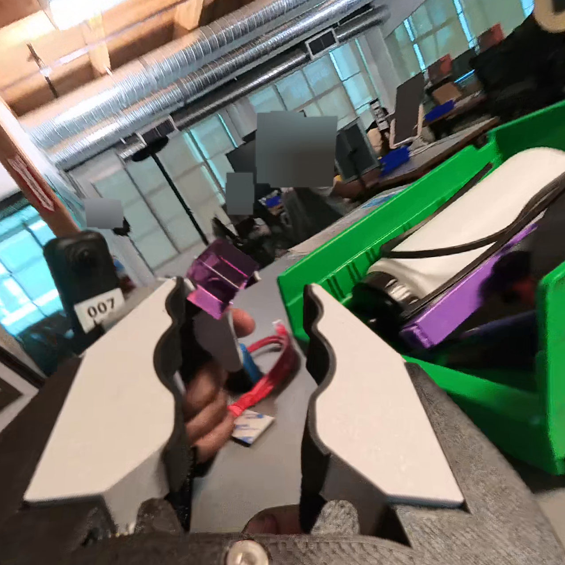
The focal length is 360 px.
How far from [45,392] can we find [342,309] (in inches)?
3.41

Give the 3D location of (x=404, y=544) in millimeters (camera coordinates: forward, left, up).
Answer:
(56, -19, -43)

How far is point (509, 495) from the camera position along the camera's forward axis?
6.5 cm

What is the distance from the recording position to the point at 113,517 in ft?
0.186

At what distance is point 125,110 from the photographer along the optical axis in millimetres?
5005

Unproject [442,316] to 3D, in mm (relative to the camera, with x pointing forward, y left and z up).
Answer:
(241, -101, -25)

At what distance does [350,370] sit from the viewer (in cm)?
9.1

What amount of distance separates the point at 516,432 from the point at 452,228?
0.190 metres

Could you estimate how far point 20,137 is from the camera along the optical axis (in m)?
3.744

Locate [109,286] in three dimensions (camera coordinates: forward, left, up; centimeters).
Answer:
(27.5, 14.0, -0.6)

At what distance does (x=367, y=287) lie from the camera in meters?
0.286

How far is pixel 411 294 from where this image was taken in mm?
268

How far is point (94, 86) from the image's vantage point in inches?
168.51

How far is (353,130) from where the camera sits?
7.528 ft
